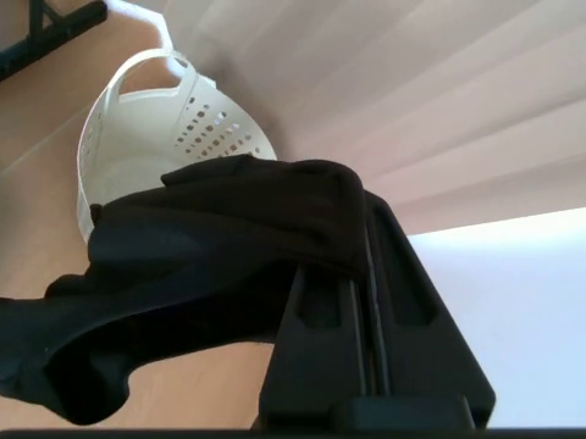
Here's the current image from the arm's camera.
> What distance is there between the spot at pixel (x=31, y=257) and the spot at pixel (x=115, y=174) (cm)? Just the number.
24
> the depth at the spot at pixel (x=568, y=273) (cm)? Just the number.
70
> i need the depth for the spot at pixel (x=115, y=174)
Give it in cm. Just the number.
94
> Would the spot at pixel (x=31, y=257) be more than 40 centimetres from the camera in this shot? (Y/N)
Y
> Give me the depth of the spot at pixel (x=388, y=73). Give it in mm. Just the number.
797
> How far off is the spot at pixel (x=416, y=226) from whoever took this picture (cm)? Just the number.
112
